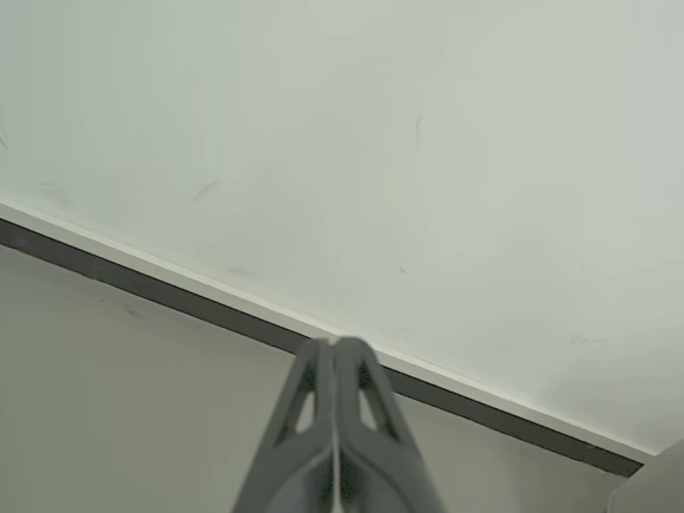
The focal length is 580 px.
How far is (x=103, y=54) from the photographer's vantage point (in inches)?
25.43

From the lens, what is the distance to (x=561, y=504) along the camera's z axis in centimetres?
83.5

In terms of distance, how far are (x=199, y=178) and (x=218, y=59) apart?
14.4 cm

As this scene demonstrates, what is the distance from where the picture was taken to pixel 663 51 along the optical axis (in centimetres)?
62.9

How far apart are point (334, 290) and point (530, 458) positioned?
1.372 ft

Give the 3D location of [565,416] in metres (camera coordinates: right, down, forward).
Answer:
(0.352, 0.253, 0.896)

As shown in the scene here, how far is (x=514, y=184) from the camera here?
0.707 meters

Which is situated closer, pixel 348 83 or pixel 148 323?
pixel 348 83

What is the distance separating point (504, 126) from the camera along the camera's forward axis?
675 millimetres

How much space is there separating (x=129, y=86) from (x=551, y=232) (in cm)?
53.7

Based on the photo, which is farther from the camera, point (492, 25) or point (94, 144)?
point (94, 144)

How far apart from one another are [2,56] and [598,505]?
3.343 ft

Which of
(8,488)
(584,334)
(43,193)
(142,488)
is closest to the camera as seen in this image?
(8,488)

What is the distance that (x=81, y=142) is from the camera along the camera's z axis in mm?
697

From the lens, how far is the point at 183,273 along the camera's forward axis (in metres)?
0.776

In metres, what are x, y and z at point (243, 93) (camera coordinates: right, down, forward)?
(-0.111, -0.183, 0.664)

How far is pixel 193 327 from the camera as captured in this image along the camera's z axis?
79.9 centimetres

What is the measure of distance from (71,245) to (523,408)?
69.4 cm

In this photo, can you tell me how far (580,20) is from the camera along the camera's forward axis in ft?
2.028

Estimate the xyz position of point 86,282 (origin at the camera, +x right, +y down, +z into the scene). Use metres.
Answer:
(-0.352, 0.035, 0.779)

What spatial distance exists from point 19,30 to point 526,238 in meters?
0.641

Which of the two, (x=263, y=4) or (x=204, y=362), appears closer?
(x=263, y=4)

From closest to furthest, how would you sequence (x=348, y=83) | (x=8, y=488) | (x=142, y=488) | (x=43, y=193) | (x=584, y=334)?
(x=8, y=488) < (x=142, y=488) < (x=348, y=83) < (x=43, y=193) < (x=584, y=334)
